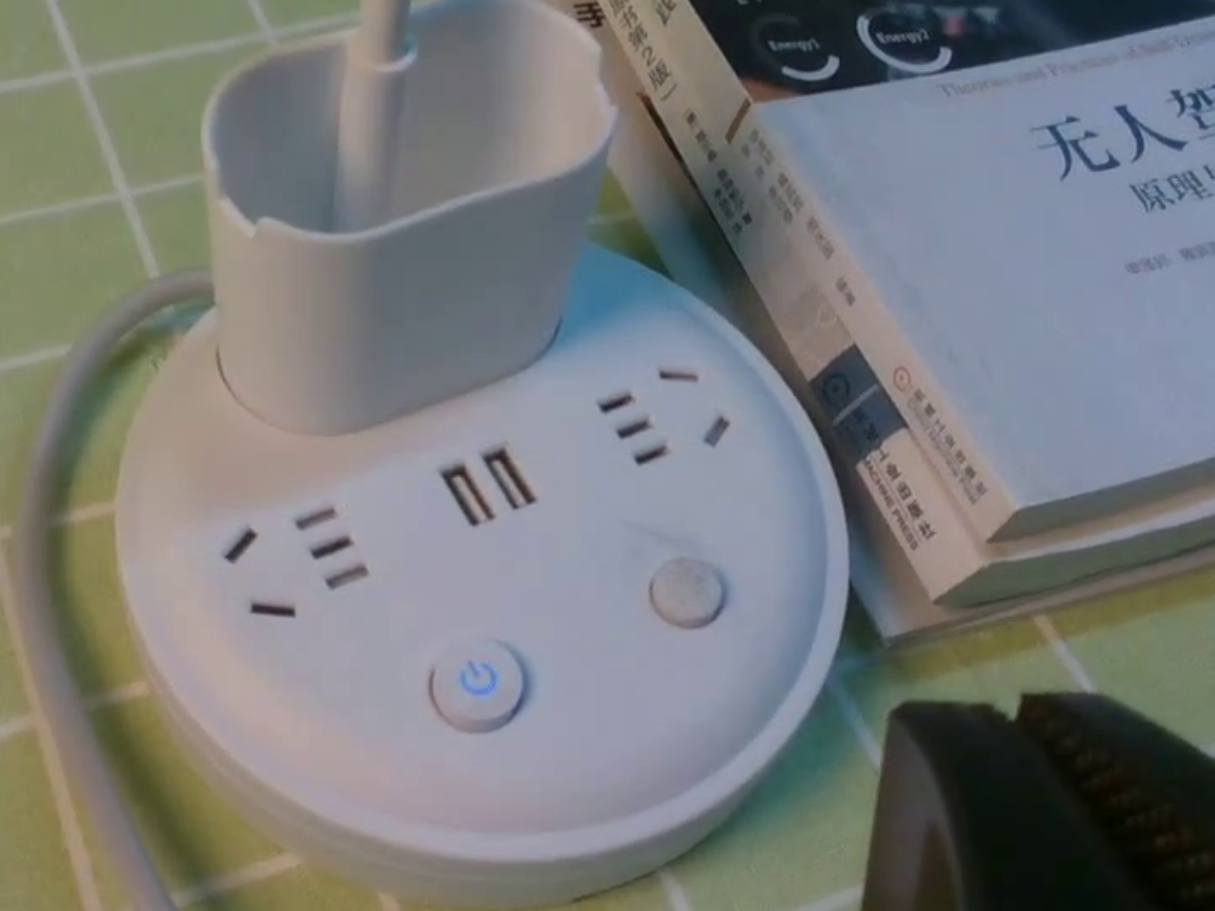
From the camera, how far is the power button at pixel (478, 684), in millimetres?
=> That's 259 mm.
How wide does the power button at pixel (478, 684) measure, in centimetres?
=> I'd estimate 1.6 cm.
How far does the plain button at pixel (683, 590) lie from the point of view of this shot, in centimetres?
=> Somewhere near 27.2 cm.
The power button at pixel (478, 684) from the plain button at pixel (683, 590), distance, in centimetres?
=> Straight line: 4.2 cm.
